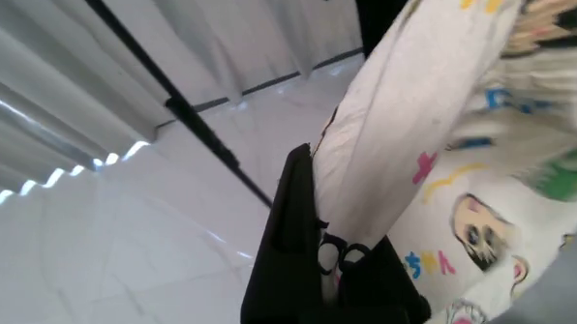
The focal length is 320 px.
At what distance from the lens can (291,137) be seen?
1448 mm

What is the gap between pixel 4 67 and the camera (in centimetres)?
122.6

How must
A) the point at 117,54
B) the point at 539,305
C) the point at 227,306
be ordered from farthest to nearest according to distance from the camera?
1. the point at 117,54
2. the point at 227,306
3. the point at 539,305

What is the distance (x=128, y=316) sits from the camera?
1250mm

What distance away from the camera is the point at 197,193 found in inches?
57.48

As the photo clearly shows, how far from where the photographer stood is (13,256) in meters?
1.634

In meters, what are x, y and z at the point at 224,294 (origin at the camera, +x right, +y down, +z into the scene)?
(-0.241, 0.499, 1.172)

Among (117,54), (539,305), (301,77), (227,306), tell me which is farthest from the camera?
(301,77)

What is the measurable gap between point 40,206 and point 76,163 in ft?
1.132

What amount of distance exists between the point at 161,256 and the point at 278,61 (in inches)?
41.91

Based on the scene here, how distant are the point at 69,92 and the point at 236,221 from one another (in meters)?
0.959

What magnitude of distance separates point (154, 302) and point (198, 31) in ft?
3.751

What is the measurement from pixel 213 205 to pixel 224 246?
0.205m

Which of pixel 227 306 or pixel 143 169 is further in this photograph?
pixel 143 169

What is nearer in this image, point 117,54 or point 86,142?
point 117,54

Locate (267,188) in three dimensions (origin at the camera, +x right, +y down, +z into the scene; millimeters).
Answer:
(-88, 113, 1352)

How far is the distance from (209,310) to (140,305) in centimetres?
32.5

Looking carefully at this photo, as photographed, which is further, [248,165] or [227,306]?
[248,165]

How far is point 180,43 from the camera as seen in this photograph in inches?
53.54

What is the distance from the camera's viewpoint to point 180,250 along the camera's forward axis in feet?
4.372

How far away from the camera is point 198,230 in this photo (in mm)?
1355

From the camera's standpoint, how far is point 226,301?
115.6 centimetres

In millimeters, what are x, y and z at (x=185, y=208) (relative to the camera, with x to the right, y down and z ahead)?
(-473, 214, 1440)
